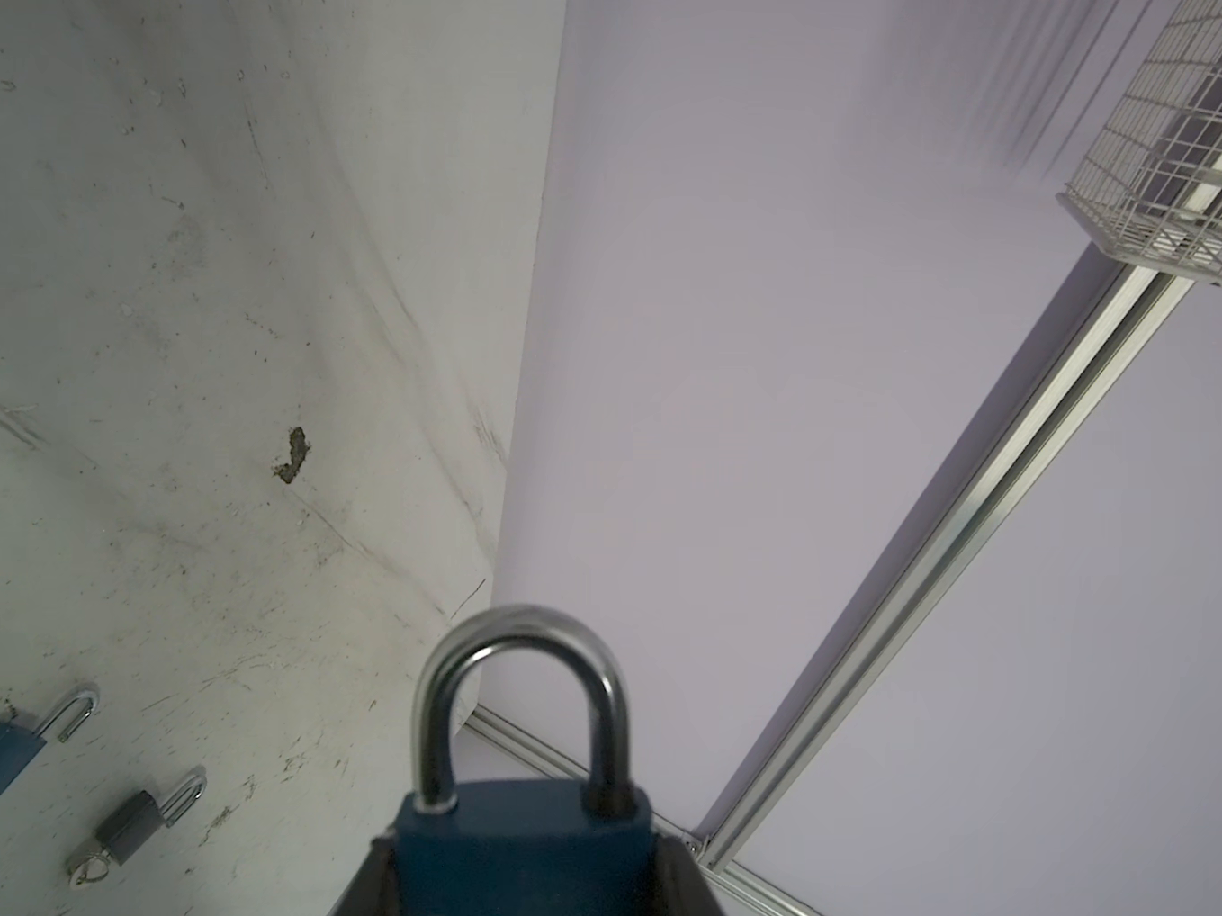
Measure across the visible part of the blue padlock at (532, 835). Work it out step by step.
True span: about 3.6 cm
Opposite edges: (395, 839), (651, 832)
Span in the image = sqrt((651 - 395)^2 + (839 - 832)^2) = 256 px
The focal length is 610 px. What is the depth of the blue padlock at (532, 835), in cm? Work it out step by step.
Distance from the camera = focal length * true span / span in the image = 610 * 3.6 / 256 = 8.6 cm
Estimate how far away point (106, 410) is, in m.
0.239
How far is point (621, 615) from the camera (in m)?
0.710
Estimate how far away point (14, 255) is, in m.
0.192
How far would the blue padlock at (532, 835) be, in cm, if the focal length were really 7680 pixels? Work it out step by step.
Distance from the camera = focal length * true span / span in the image = 7680 * 3.6 / 256 = 108.0 cm
